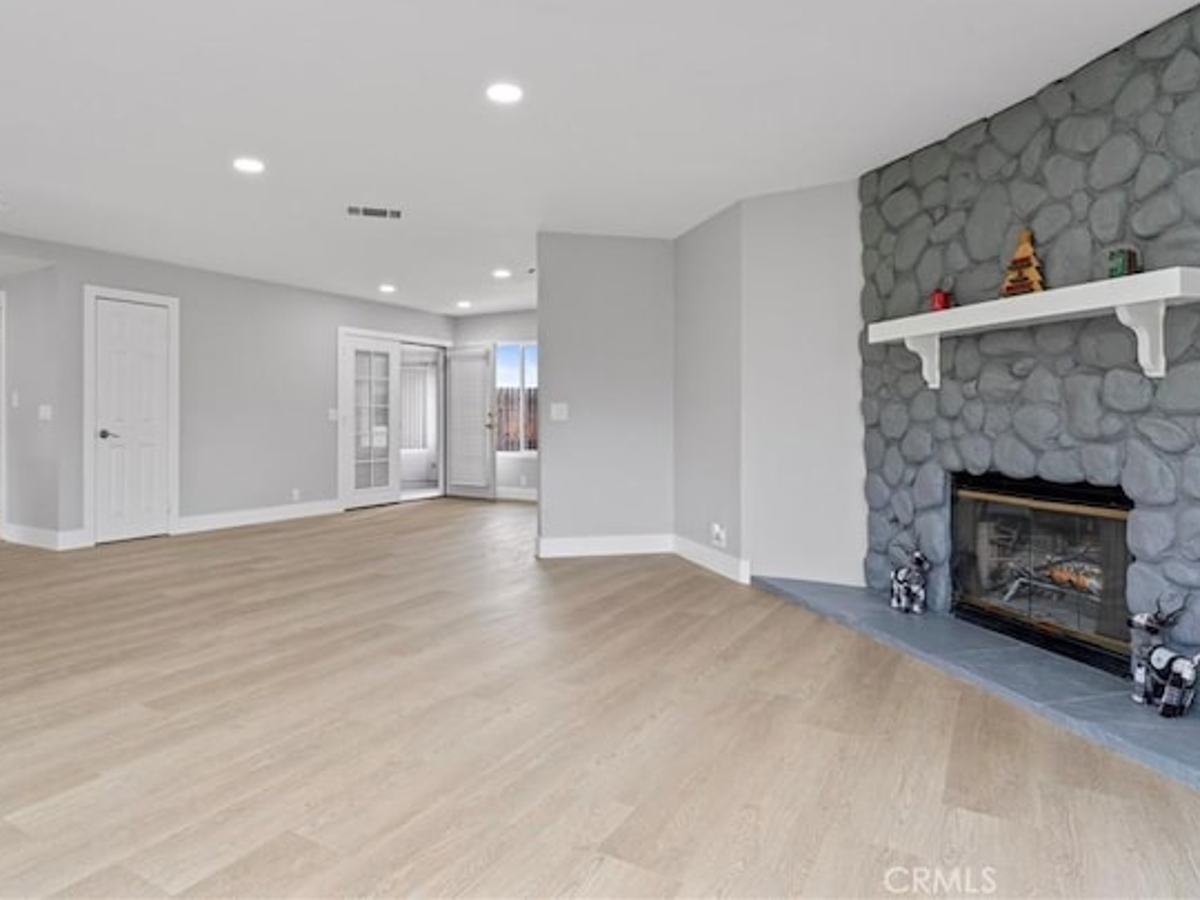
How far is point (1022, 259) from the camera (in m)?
3.21
